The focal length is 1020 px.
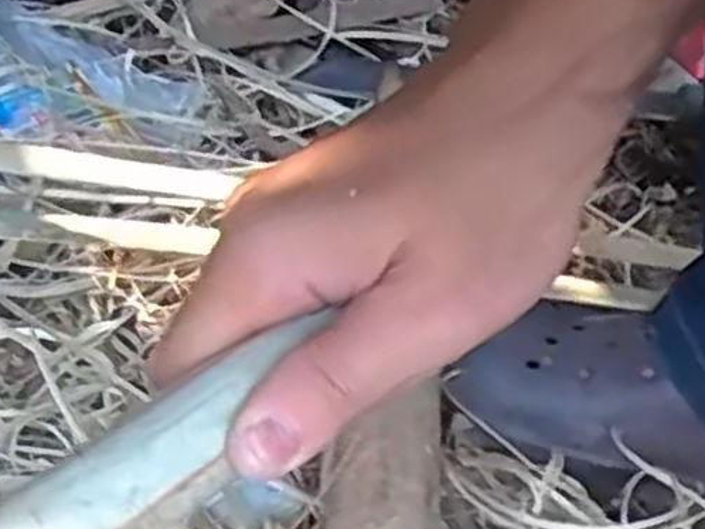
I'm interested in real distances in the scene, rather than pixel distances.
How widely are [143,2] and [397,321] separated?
530 mm

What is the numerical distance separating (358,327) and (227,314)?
31 mm

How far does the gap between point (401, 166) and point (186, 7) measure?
0.517 meters

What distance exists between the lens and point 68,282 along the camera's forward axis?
49.4 centimetres

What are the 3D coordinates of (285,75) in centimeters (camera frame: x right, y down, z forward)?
(-4.7, -13.2, 71.5)

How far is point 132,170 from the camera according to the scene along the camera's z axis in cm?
48.1

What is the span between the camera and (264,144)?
25.16 inches

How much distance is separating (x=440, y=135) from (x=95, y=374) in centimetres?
27.8

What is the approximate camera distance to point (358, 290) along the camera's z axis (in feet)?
0.738

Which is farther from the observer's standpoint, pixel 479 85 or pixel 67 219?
pixel 67 219

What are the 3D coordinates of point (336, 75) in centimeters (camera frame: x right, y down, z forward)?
(-1.2, -13.3, 72.4)

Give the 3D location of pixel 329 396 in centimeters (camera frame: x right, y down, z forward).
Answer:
(-0.5, 2.8, 21.4)

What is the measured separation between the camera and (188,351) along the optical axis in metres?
0.230

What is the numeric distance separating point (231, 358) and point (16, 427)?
0.234 metres

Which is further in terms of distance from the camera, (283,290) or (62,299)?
(62,299)

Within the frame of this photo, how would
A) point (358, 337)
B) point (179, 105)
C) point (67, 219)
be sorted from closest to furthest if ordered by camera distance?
point (358, 337)
point (67, 219)
point (179, 105)

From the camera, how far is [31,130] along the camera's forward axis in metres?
0.571

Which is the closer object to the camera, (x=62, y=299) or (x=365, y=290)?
(x=365, y=290)

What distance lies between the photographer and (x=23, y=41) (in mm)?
613

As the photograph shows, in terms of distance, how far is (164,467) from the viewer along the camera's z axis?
20.3 cm

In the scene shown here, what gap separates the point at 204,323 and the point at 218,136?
41.1cm

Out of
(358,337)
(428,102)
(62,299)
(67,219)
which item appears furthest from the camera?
(62,299)

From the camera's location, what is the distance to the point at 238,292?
0.746 feet
